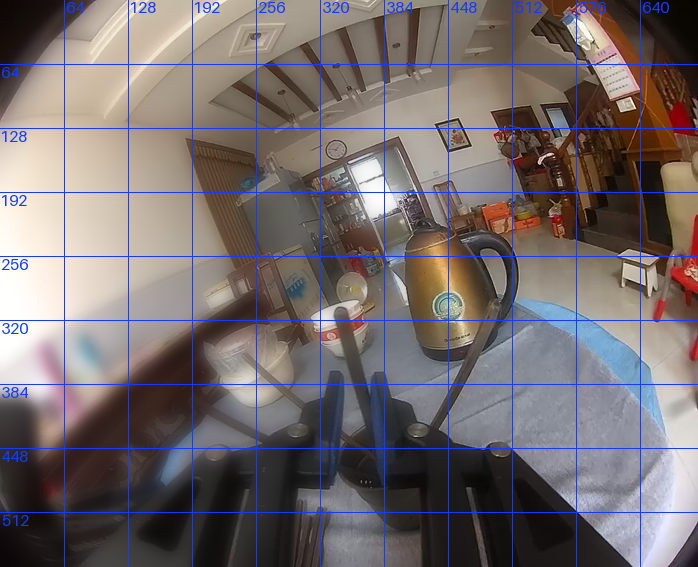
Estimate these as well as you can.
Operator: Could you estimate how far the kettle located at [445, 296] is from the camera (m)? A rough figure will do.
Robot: Approximately 0.4 m.
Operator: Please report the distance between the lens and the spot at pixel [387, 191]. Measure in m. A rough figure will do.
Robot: Approximately 4.3 m.
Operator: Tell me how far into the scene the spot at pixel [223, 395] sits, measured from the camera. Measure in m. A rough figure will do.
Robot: Approximately 0.7 m.
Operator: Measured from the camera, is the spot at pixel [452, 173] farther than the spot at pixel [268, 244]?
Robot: Yes.
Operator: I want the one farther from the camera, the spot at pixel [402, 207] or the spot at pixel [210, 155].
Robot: The spot at pixel [402, 207].
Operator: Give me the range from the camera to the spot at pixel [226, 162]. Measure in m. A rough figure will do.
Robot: Approximately 2.7 m.
